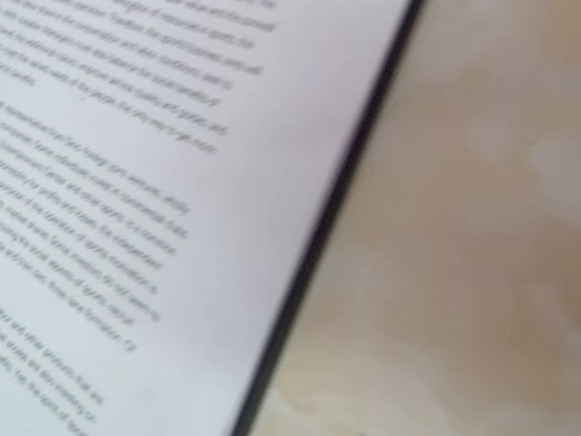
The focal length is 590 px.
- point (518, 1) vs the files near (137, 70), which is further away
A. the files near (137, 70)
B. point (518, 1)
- A
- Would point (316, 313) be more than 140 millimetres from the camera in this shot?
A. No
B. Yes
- B
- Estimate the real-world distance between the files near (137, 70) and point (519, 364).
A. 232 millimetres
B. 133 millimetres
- B
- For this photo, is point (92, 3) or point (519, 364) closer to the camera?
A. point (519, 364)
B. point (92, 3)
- A
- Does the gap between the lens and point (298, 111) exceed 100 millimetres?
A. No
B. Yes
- B
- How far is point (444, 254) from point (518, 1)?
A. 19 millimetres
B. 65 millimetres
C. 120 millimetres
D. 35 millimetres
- B
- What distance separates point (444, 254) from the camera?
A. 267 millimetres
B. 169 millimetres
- B
